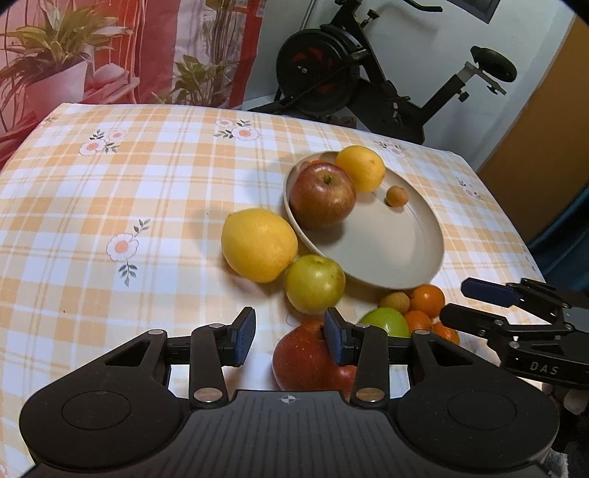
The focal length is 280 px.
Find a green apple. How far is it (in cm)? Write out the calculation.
Pixel: (316, 279)
Opposite edges: (285, 281), (344, 288)
Apparent span = sqrt((344 - 285)^2 + (288 - 281)^2) = 59 px
Physical span: about 4.5 cm
Depth = focal length * physical span / apparent span = 280 * 4.5 / 59 = 21.4 cm
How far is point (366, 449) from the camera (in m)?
0.04
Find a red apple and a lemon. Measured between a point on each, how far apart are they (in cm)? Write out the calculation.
Red apple: at (322, 199), depth: about 23.5 cm
Lemon: at (258, 243), depth: about 19.7 cm
Offset in the image plane: about 6.3 cm
Depth offset = 23.5 - 19.7 = 3.8 cm
Total distance = sqrt(offset in the image plane^2 + depth offset^2) = sqrt(6.3^2 + 3.8^2) = 7.4 cm
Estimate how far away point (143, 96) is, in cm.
54.5
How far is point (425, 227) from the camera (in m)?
0.32
